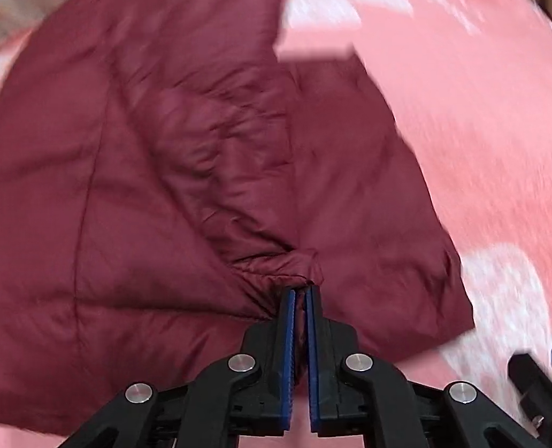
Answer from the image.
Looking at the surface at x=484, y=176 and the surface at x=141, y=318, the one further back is the surface at x=484, y=176.
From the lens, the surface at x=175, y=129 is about 16.4 centimeters away.
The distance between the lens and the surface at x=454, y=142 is 23.8 centimeters.
